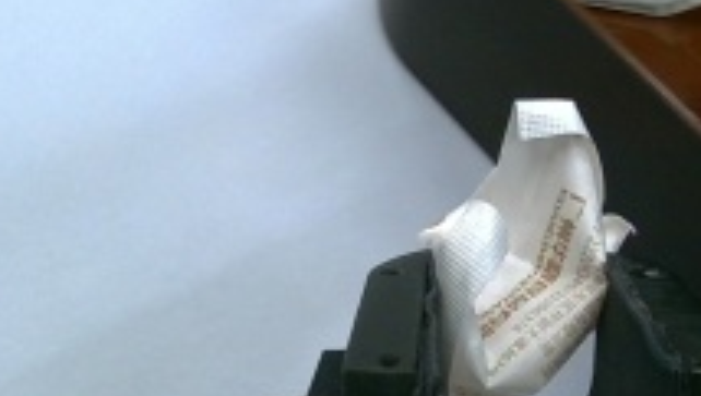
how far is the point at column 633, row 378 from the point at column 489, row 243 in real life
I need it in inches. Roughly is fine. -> Just about 1 inch.
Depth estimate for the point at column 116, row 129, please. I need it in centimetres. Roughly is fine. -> About 20 centimetres.
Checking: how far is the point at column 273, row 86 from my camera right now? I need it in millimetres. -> The point at column 273, row 86 sits about 202 millimetres away.
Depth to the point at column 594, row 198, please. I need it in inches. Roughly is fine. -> Depth: 4 inches.
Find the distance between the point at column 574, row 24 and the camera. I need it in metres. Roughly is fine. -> Estimated at 0.14 metres.
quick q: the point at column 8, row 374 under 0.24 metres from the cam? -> yes
